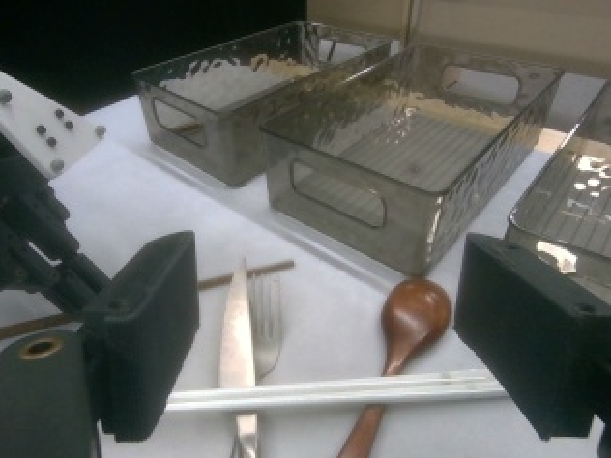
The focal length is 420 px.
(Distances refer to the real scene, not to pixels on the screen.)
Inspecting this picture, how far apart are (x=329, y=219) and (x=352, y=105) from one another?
0.490 ft

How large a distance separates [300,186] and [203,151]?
11.1 centimetres

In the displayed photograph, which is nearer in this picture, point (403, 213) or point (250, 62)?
point (403, 213)

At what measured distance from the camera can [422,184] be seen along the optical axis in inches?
15.40

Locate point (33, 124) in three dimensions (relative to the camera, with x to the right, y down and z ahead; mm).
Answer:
(-130, -50, 195)

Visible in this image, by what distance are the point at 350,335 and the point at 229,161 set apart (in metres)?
0.196

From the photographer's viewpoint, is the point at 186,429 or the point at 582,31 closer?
the point at 186,429

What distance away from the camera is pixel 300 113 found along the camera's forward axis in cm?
35.9

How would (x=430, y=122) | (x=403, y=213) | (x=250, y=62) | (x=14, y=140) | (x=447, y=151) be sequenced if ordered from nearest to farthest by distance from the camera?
(x=14, y=140), (x=403, y=213), (x=447, y=151), (x=430, y=122), (x=250, y=62)

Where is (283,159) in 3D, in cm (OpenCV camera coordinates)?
(-1.7, -5.4, 32.4)

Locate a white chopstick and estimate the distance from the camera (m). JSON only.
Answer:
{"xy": [345, 393], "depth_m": 0.224}

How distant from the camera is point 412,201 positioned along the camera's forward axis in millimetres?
263

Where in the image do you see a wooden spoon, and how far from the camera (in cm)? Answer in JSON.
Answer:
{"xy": [412, 312], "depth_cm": 26.5}

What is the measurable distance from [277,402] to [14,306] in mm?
212

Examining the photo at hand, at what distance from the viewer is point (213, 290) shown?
0.301 metres

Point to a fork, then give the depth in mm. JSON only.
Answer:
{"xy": [267, 325], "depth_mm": 273}

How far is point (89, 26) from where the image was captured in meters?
0.559

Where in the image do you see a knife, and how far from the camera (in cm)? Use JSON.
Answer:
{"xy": [238, 337], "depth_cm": 24.9}

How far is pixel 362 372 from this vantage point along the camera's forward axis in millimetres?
250

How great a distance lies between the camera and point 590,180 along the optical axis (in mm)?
390

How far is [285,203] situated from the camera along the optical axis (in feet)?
1.167
